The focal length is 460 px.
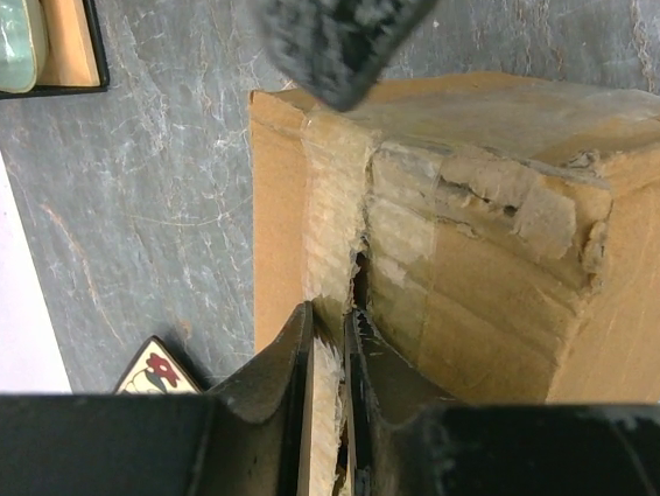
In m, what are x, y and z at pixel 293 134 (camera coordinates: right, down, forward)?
(-0.010, -0.032, 0.128)

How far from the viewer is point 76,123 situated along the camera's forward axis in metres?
0.410

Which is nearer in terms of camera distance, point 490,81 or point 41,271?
point 490,81

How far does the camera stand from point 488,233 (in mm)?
90

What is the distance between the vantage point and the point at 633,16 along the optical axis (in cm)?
18.4

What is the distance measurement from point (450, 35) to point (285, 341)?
18.5 cm

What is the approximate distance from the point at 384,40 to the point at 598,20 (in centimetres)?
19.4

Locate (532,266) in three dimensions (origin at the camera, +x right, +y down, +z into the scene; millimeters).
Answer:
(38, 4, 85)

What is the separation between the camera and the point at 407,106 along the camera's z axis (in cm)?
13.3

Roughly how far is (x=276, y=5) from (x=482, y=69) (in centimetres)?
20.0

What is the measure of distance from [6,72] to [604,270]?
45.4 centimetres

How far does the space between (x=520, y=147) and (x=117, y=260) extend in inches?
17.51

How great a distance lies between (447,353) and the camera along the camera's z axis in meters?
0.107

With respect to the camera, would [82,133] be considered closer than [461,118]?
No

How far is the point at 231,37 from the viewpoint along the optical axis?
0.291 m

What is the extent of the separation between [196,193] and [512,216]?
31.0 cm

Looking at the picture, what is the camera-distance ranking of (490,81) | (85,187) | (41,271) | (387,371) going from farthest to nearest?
(41,271)
(85,187)
(490,81)
(387,371)

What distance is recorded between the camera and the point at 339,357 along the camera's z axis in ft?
0.443

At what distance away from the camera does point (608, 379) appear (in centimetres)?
11.4

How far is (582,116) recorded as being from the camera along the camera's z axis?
4.77 inches

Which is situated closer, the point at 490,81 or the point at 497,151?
the point at 497,151

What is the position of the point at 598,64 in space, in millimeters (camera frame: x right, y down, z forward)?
(117, -80, 196)

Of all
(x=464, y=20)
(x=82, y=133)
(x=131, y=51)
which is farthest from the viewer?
(x=82, y=133)
